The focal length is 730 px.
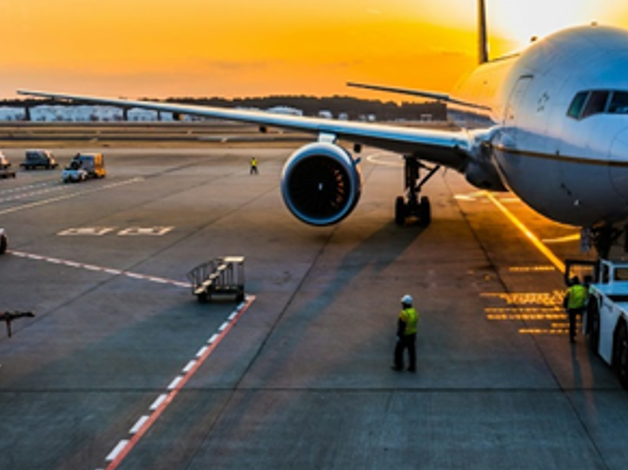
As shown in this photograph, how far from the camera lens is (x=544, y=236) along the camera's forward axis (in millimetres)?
28983

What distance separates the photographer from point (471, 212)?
36.0 m

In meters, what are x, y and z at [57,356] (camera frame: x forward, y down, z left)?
(16.39, 2.62, 5.40)

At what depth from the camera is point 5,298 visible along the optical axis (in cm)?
2183

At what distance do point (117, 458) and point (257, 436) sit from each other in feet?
6.92

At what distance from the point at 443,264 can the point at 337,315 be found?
23.0 feet

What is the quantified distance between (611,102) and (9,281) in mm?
18529

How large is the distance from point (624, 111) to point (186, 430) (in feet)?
39.7

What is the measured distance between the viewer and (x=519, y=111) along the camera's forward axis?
21.0m

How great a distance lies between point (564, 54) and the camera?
66.0 ft

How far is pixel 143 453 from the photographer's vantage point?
11.5m

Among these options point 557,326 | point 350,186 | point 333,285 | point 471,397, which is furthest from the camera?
point 350,186

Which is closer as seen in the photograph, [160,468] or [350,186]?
[160,468]

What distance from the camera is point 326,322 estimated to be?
18.2 m

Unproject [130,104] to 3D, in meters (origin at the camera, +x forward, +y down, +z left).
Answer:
(33.57, -5.74, 7.90)

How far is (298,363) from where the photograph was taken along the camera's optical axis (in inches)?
603

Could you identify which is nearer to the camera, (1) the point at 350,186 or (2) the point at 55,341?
(2) the point at 55,341

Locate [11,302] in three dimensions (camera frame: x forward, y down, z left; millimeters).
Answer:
(21327, 1891, 8217)

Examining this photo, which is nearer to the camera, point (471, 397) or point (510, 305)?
point (471, 397)

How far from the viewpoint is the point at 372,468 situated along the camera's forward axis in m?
10.6

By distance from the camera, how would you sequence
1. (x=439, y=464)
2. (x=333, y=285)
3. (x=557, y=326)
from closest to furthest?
(x=439, y=464) → (x=557, y=326) → (x=333, y=285)

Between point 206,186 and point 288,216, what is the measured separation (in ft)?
54.0

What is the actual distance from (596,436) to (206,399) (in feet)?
22.4
